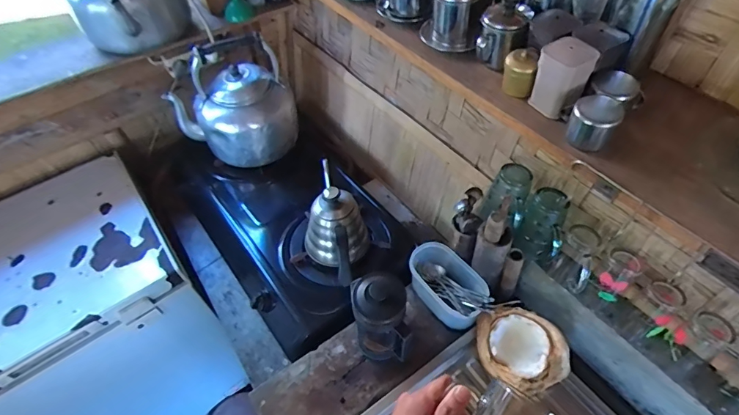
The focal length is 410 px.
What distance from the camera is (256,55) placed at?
1.284m

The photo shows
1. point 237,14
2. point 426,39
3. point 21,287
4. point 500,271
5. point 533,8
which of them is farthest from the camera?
point 237,14

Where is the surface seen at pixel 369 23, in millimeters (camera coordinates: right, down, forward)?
(0, -291, 652)

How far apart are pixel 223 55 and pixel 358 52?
40.4 centimetres

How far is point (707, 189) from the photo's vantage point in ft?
1.338

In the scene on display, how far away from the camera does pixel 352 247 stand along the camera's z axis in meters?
0.866

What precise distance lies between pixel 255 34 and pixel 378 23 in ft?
1.440

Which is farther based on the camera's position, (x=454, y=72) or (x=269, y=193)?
(x=269, y=193)

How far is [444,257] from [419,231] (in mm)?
197

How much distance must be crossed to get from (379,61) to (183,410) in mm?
1253

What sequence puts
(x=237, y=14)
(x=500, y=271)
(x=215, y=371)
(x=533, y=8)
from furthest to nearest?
(x=215, y=371)
(x=237, y=14)
(x=500, y=271)
(x=533, y=8)

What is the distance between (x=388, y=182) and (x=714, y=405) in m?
0.801

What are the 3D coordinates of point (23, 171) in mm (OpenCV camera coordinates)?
(-986, -101, 1190)

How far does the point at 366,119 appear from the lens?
3.680 ft

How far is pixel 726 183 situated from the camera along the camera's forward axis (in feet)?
1.337

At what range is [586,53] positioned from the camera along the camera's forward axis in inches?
17.57

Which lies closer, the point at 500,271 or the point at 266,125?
the point at 500,271

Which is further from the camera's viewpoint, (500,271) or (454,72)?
(500,271)

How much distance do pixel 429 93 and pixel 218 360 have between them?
41.20 inches

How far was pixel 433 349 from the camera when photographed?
0.757 meters

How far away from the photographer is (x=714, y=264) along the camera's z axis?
37.5 cm

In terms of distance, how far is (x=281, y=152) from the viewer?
43.59 inches

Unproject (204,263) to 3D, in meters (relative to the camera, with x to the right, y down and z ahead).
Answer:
(-0.421, 0.144, 1.058)
